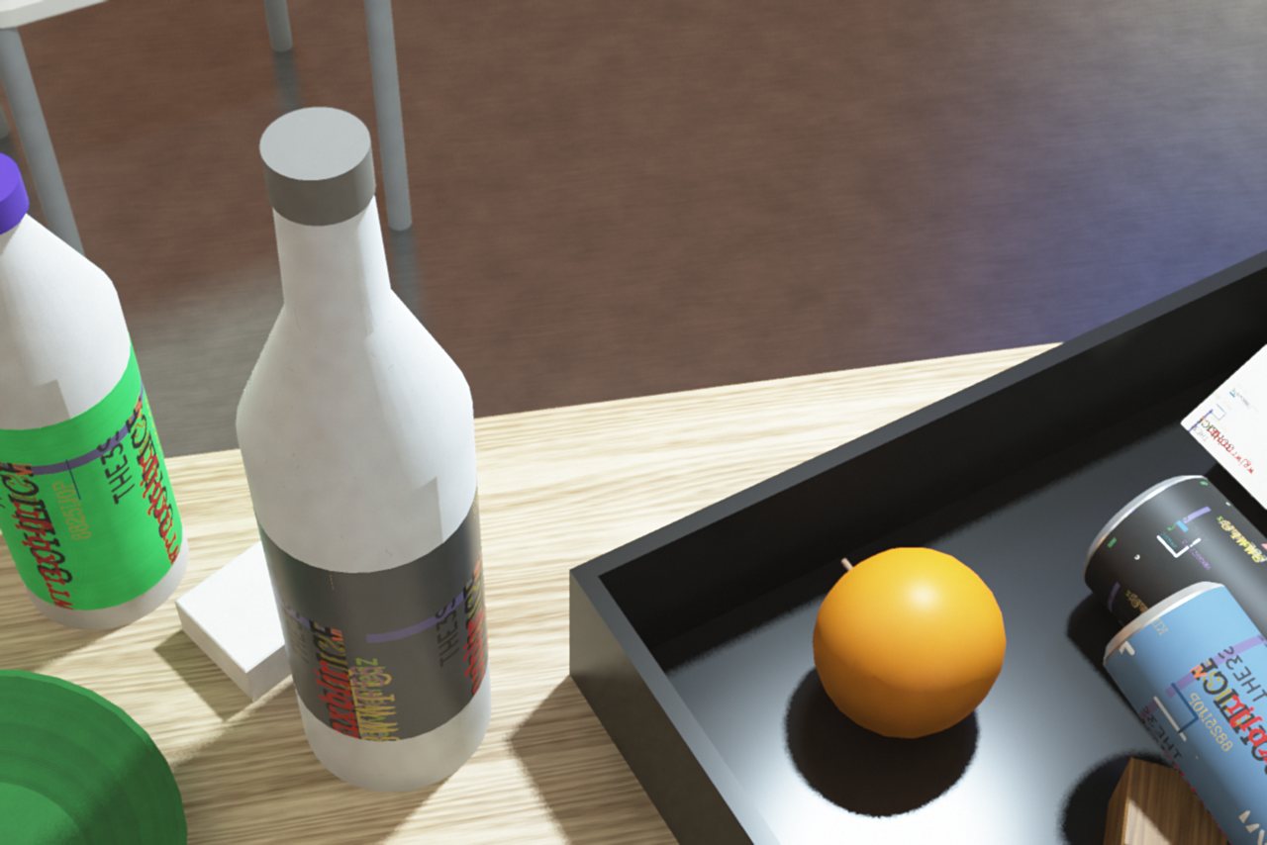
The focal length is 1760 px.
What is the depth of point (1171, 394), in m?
0.826
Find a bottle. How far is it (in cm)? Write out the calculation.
Position in the image: (363, 482)
Opposite edges: (245, 474), (472, 423)
Apparent size = √((472 - 245)² + (474 - 423)²) = 233 px
True size ≈ 7.3 cm
Depth = focal length × true size / apparent size = 1760 × 7.3 / 233 = 55.1 cm
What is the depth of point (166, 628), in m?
0.735
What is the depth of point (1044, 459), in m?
0.802
